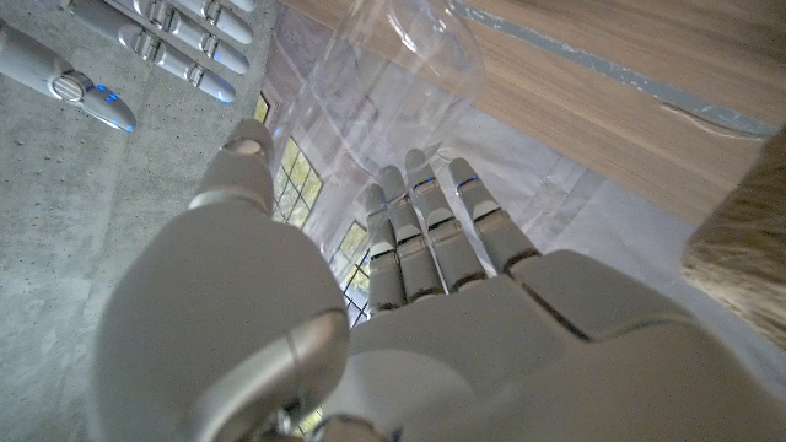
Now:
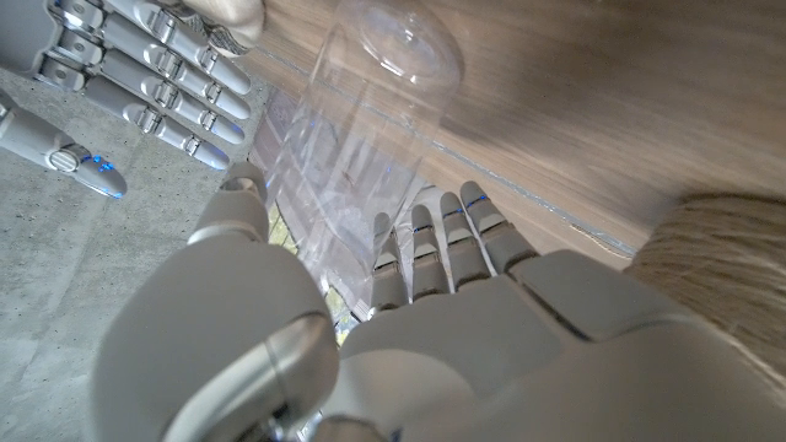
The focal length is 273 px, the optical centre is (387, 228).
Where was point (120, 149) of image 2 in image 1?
[131, 84]
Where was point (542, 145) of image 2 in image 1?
out of view
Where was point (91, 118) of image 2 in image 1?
[95, 48]
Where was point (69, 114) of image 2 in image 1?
[72, 44]
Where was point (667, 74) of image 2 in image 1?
out of view
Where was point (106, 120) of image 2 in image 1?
[110, 51]
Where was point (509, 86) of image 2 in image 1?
out of view
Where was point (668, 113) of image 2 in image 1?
out of view
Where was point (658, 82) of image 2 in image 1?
out of view
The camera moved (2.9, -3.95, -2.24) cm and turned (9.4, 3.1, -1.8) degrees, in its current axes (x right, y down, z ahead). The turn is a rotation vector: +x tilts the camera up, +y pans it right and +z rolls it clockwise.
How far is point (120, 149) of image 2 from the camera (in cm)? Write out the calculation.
Match in image 1: (131, 84)
Lens distortion: small, but non-square pixels can throw off triangulation
Depth by eye ≈ 61.6 cm
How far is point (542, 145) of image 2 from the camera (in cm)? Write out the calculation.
Match in image 1: out of view, so can't triangulate
Depth by eye ≈ 15.5 cm
